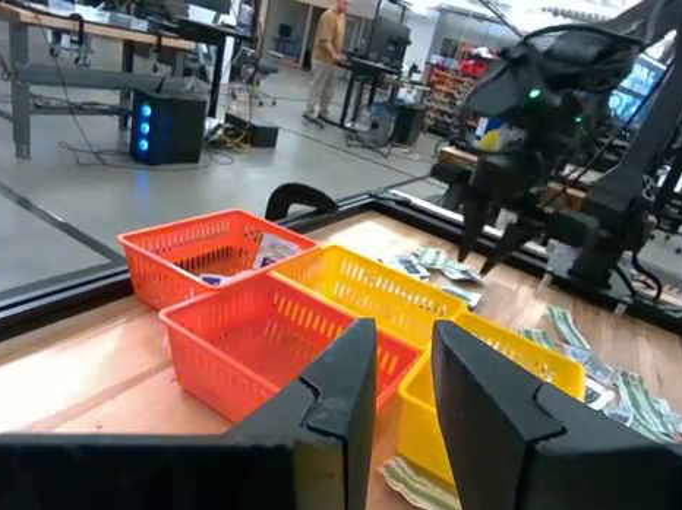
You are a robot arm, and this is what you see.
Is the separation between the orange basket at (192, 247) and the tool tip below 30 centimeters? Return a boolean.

false

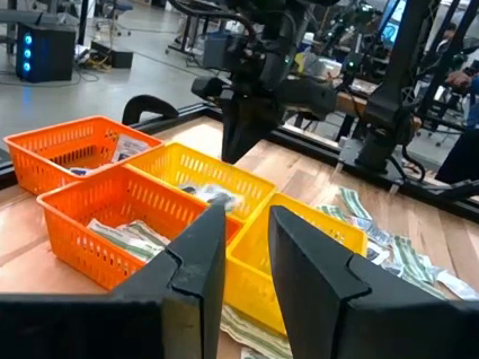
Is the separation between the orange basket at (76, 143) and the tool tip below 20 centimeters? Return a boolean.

false

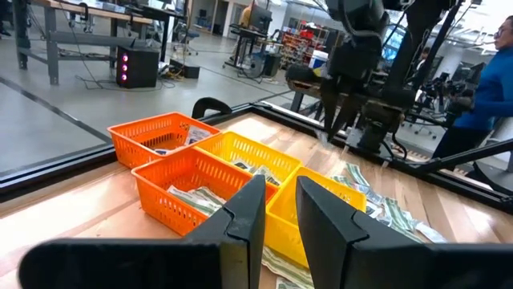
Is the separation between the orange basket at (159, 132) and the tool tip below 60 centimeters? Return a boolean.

true

